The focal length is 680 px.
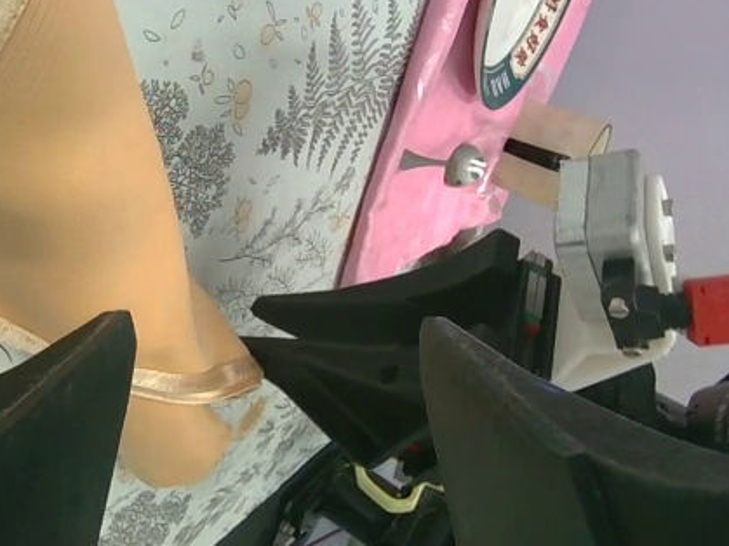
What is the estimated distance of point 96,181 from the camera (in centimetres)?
14.9

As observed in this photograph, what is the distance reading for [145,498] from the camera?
344mm

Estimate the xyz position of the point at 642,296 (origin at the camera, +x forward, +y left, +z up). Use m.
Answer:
(0.199, -0.076, -0.006)

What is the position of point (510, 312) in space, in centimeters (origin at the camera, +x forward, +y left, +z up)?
(25.6, -5.2, -1.4)

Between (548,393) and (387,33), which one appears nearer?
(548,393)

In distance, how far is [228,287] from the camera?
32.2 centimetres

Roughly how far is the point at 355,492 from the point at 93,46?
566 millimetres

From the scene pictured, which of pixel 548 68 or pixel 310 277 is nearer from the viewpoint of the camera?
pixel 310 277

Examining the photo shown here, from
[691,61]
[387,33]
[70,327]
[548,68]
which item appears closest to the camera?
[70,327]

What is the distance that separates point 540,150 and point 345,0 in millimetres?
330

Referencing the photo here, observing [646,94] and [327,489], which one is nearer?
[327,489]

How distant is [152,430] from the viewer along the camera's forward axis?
9.81 inches

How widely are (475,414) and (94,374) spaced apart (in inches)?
2.55

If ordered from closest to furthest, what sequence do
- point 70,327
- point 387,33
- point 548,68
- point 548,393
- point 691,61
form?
point 548,393, point 70,327, point 387,33, point 548,68, point 691,61

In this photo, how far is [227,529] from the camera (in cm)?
47.8

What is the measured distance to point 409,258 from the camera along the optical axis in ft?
1.75

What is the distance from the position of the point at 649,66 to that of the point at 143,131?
68.0 cm

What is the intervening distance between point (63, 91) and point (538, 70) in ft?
1.77

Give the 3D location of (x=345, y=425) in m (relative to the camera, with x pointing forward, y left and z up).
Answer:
(0.288, 0.009, -0.063)

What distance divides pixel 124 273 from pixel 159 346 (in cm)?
3.8

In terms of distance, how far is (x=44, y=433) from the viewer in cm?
9.1

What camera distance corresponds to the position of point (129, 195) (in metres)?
0.16

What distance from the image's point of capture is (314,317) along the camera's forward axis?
299 millimetres
